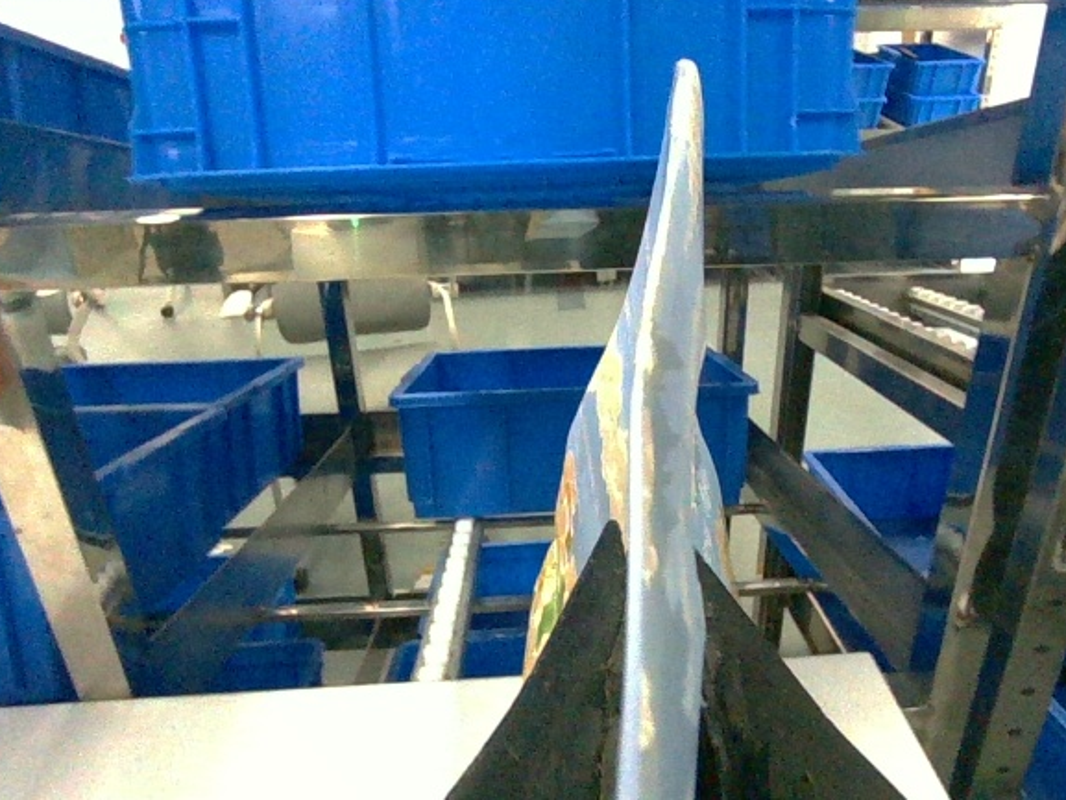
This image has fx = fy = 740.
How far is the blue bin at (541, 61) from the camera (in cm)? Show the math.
True size ≈ 39.4 cm
Edge pixels: (133, 61), (850, 61)
Size in the image = 850 − 133 = 717 px
Depth = focal length × true size ÷ size in the image = 740 × 39.4 ÷ 717 = 40.7 cm
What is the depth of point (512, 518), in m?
0.969
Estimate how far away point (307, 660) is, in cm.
104.7
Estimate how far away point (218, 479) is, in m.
0.909
